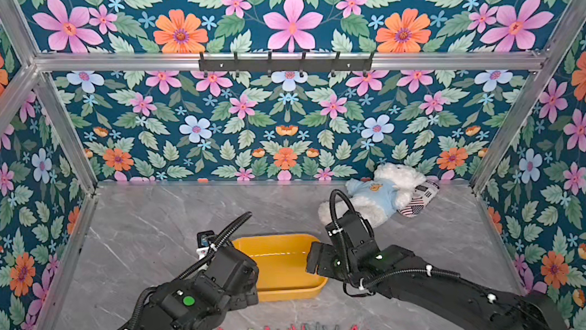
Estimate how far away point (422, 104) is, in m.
1.06
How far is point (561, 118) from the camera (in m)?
0.93
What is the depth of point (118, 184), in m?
1.26
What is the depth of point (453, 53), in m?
0.95
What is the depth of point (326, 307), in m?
0.97
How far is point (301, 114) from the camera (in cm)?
108.2
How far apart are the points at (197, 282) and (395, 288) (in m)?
0.30
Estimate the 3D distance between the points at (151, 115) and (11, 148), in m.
0.34
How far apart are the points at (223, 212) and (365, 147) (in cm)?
44.9
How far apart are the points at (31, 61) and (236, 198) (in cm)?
60.9
